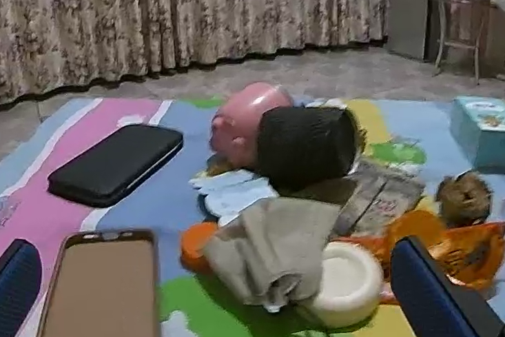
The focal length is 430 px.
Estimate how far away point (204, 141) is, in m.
0.487
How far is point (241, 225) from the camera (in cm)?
27.2
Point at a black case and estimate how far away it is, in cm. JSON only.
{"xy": [116, 164], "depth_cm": 41.3}
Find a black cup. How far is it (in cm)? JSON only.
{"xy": [306, 146], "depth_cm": 33.3}
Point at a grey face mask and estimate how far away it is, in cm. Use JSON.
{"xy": [271, 256], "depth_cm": 23.9}
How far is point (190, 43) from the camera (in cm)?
253.9
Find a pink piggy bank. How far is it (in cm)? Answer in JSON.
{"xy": [247, 122], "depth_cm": 40.0}
